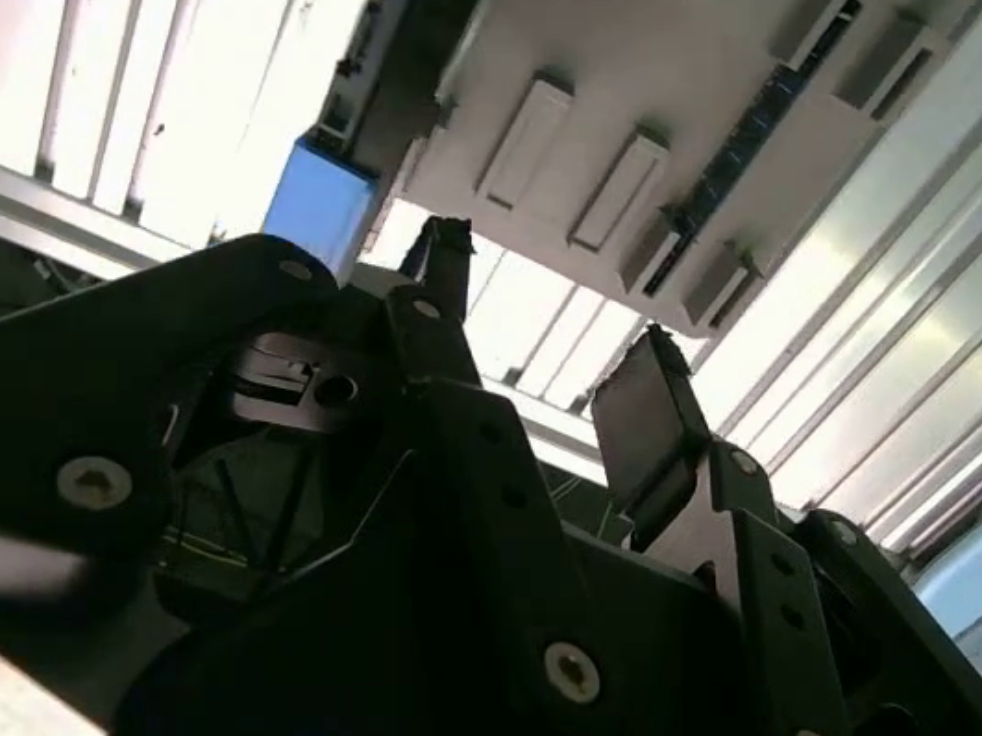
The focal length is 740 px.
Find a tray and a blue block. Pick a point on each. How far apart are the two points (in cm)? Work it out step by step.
Tray: at (650, 67), depth: about 29.4 cm
Blue block: at (319, 195), depth: about 16.8 cm
Difference in the image plane: about 12.9 cm
Depth difference = 29.4 - 16.8 = 12.6 cm
Straight-line distance = sqrt(difference in the image plane^2 + depth difference^2) = sqrt(12.9^2 + 12.6^2) = 18.0 cm
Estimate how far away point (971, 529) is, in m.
0.407
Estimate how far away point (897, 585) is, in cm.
10.7
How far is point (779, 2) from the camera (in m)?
0.282
